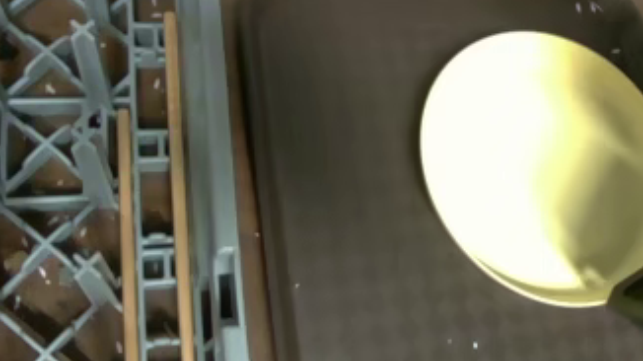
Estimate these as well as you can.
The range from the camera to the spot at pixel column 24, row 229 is 31.8 cm.
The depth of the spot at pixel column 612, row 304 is 36.4 cm.
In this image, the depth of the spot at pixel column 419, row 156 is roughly 40.0 cm.
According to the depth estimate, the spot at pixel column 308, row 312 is 35.4 cm from the camera.
